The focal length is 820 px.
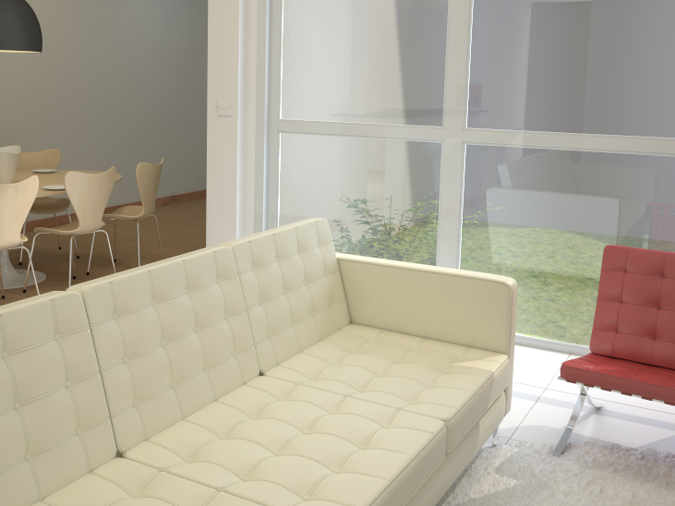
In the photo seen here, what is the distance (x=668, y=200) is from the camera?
4.52 metres

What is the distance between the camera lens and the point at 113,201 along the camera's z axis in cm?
901

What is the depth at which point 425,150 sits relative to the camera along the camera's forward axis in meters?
5.08

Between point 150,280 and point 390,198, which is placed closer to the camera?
point 150,280

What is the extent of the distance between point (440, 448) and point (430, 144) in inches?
106

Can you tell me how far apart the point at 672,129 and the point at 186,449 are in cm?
323

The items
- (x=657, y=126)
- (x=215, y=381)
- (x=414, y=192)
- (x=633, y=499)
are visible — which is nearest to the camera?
(x=215, y=381)

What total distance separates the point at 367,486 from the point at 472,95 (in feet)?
10.2

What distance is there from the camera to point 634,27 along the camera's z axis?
442 cm

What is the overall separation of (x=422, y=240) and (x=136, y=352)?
294 cm

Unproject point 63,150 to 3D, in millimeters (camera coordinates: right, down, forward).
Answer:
(-2821, -1055, 8215)

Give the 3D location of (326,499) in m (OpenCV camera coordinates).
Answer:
(-0.03, 0.65, 2.24)

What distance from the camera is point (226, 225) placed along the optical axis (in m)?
5.65

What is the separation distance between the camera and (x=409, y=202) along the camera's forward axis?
5181mm

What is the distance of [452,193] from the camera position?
16.5 feet

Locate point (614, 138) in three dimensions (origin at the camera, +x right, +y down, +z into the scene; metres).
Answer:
(1.53, -0.64, 4.57)

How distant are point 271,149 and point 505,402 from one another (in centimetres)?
271

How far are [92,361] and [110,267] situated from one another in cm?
441

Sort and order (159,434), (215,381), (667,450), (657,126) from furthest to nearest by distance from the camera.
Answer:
1. (657,126)
2. (667,450)
3. (215,381)
4. (159,434)

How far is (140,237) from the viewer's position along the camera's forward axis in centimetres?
783

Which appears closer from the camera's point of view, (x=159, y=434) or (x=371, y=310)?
(x=159, y=434)

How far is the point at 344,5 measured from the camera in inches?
202
